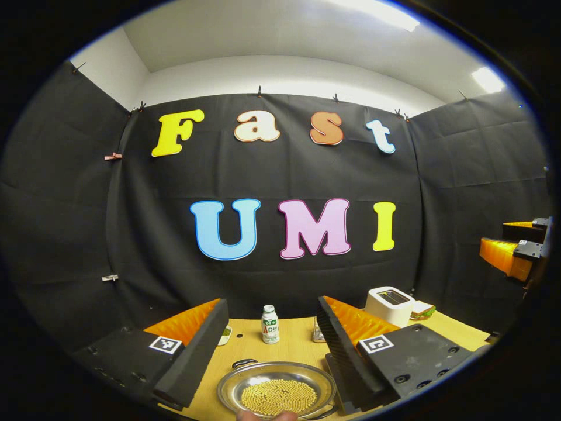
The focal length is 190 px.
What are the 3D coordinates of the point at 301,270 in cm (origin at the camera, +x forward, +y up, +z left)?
(87.4, -33.4, -10.5)

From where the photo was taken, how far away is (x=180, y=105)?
0.910 meters

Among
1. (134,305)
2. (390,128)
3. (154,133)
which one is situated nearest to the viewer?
(134,305)

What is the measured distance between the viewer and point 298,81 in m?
1.059

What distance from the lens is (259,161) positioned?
91.0cm

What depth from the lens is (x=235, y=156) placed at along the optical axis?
90.1cm

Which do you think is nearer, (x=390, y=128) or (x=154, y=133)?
(x=154, y=133)

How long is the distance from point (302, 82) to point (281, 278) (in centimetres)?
146.9

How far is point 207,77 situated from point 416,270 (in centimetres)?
214.3

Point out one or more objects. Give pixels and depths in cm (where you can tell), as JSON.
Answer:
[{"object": "shallow metal pot", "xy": [276, 390]}, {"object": "wooden table", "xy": [299, 345], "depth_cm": 52.5}, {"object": "small white bottle", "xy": [270, 324], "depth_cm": 53.9}]

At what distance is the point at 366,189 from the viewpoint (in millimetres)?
949

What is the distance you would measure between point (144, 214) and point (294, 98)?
3.817 feet

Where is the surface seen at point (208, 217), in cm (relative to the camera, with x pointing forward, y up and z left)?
(84.2, -3.9, 34.2)

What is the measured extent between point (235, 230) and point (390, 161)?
1017mm

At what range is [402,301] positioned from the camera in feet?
1.621

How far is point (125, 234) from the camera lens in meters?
0.753

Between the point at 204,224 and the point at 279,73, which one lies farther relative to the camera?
the point at 279,73

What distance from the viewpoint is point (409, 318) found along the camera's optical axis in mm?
460
